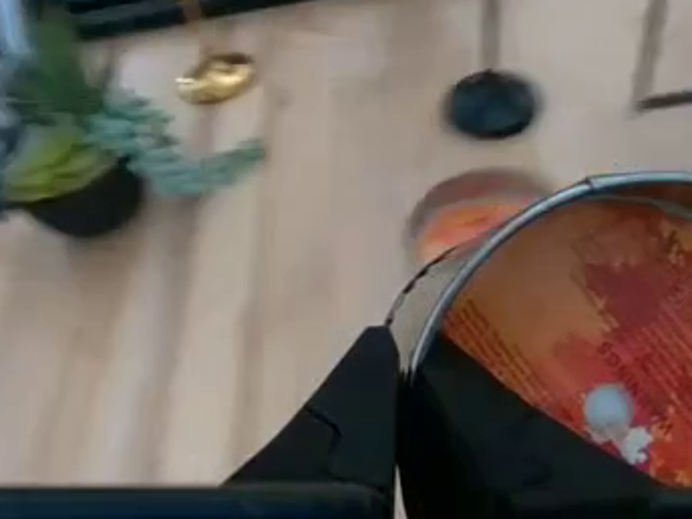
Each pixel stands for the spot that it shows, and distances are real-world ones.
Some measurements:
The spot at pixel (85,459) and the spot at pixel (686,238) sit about 33.4 centimetres from each other.
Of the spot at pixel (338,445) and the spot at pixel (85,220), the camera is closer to the spot at pixel (338,445).
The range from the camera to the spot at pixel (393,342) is 9.9 centimetres.
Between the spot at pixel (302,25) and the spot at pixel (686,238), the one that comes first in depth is the spot at pixel (686,238).
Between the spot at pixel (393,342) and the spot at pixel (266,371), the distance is 28.6 centimetres.
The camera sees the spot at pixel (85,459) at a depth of 35.6 centimetres.
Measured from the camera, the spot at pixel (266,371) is 37.4 centimetres away.
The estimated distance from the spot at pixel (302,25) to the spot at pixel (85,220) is 30.6 centimetres.
